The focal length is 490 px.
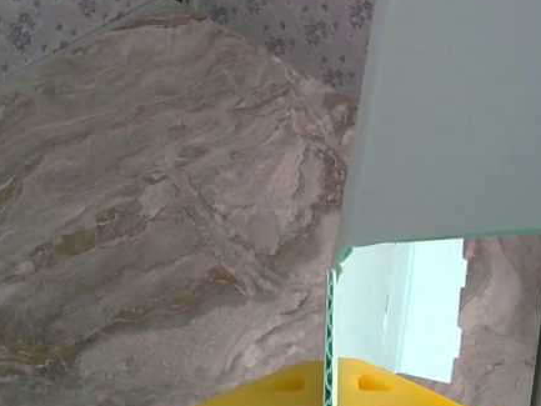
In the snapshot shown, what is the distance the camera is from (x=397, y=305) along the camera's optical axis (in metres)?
0.26

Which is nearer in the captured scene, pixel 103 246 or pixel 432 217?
pixel 432 217

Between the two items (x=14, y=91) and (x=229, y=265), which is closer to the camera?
(x=229, y=265)

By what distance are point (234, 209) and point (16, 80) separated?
309 mm

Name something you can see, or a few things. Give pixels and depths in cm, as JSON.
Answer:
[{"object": "paper box", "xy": [502, 68], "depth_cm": 7.3}]

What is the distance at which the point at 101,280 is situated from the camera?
1.591ft

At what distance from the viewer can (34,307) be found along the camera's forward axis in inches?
17.90

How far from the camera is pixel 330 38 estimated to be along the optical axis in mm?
798

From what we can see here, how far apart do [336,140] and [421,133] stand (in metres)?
0.63

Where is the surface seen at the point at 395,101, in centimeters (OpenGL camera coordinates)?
(2.0, 1.6, -7.8)

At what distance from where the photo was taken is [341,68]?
82.1 centimetres

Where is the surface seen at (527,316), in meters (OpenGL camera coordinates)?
(0.319, -0.141, -0.576)

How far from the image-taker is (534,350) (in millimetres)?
547

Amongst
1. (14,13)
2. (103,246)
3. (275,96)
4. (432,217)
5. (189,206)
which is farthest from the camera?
(275,96)

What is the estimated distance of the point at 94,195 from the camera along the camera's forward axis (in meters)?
0.54

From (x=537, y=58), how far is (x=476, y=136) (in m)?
0.02

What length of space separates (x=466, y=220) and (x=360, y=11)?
2.451 ft

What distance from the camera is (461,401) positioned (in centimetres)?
48.7
